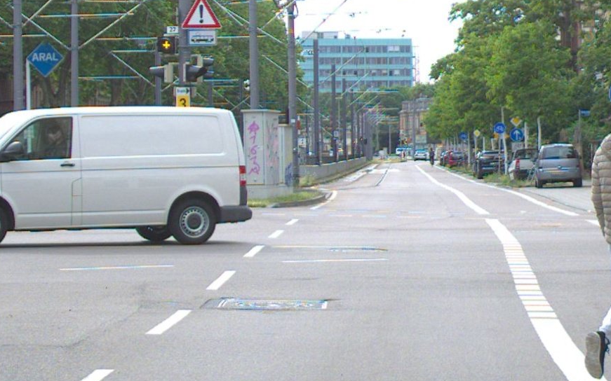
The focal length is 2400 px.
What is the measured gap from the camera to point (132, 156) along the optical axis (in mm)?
33713

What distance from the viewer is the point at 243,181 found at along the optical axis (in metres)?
34.2

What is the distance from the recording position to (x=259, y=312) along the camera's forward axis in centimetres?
2168

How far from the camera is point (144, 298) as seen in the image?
907 inches

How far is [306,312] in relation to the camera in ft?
71.5

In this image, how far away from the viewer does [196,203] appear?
111 feet

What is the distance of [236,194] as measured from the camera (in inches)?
1358

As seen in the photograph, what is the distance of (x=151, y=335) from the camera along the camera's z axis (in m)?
18.7

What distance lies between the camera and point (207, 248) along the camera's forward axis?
1271 inches
